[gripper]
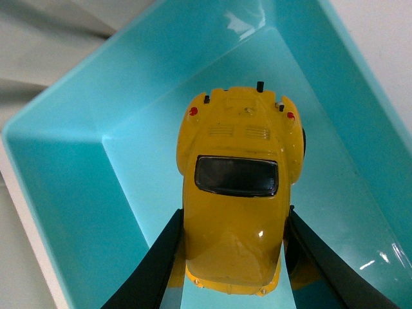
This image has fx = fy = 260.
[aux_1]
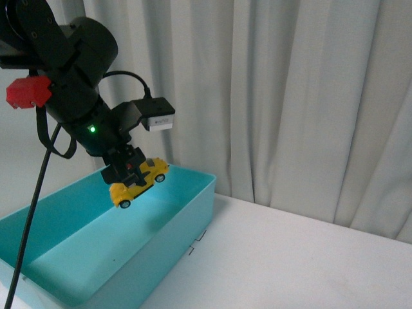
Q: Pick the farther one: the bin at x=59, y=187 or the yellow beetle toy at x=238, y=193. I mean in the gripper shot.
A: The more distant is the bin.
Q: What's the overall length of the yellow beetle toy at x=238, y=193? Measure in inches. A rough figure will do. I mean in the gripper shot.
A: Looks like 3 inches.
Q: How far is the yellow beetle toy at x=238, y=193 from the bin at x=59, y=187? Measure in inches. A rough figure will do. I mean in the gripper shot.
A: Roughly 8 inches in a straight line.
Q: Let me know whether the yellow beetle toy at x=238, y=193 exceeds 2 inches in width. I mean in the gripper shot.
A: No.
